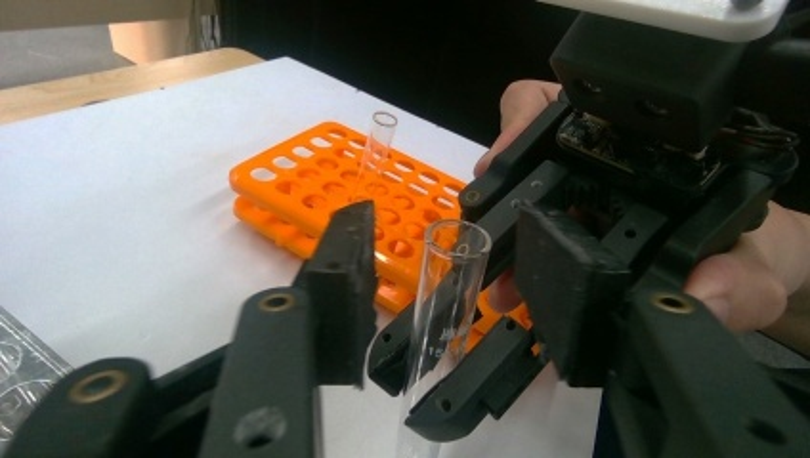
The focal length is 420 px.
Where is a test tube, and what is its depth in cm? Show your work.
Pixel: (457, 239)
Opposite edges: (411, 336), (464, 344)
Size in the image = √((464 - 411)² + (344 - 336)²) = 54 px
Physical size ≈ 1.3 cm
Depth = focal length · physical size / size in the image = 420 · 1.3 / 54 = 10.1 cm
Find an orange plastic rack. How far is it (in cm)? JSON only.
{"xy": [293, 184], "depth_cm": 28.8}
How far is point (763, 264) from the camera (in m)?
0.12
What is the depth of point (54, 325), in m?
0.22
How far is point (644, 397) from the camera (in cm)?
6.5
